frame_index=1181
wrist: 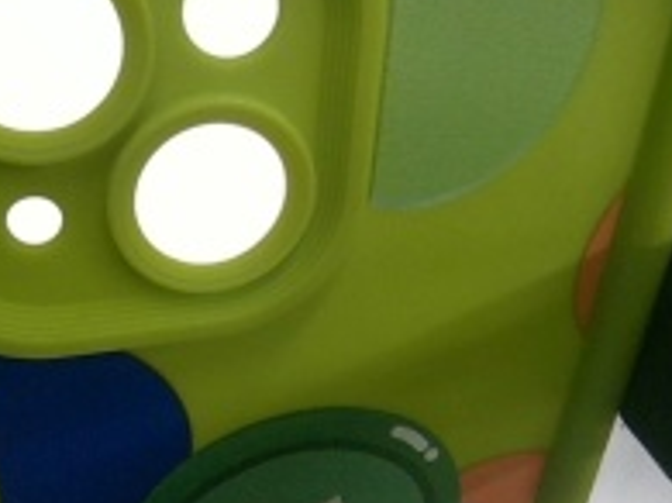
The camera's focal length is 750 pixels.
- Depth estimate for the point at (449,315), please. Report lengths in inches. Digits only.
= 2.8
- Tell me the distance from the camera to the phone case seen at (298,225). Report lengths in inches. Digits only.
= 2.4
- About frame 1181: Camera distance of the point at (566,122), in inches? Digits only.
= 2.6
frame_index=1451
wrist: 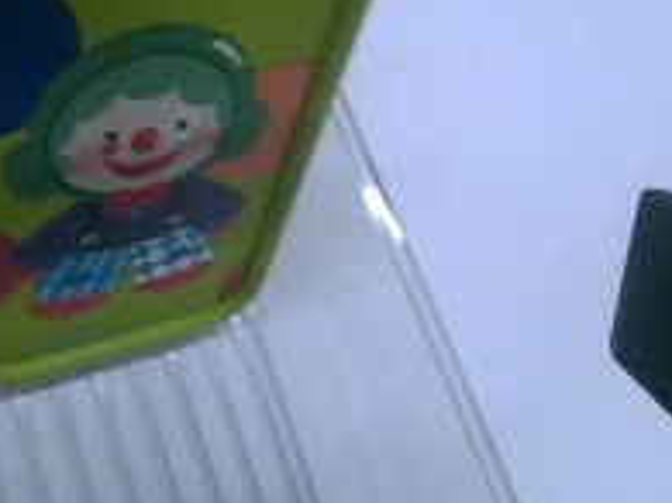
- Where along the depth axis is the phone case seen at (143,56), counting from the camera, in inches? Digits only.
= 4.4
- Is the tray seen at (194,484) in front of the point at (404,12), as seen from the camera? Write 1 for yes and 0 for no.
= 1
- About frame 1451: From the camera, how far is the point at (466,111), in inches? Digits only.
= 10.6
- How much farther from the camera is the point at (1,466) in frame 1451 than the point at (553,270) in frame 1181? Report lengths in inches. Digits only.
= 3.8
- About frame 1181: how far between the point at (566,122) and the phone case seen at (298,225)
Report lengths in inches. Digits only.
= 1.0
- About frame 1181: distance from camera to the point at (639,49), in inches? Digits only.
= 2.6
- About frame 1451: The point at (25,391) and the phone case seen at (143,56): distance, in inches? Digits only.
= 4.1
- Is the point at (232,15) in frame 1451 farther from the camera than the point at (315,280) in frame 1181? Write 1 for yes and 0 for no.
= 1
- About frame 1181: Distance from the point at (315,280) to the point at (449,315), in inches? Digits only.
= 0.6
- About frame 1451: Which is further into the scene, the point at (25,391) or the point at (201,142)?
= point at (25,391)
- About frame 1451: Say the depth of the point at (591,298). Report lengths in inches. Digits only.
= 10.4
